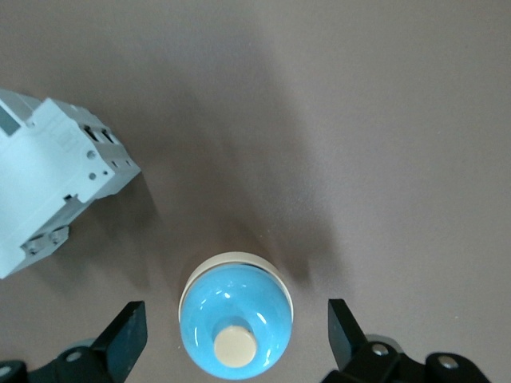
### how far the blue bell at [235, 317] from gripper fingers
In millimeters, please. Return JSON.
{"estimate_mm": 19}

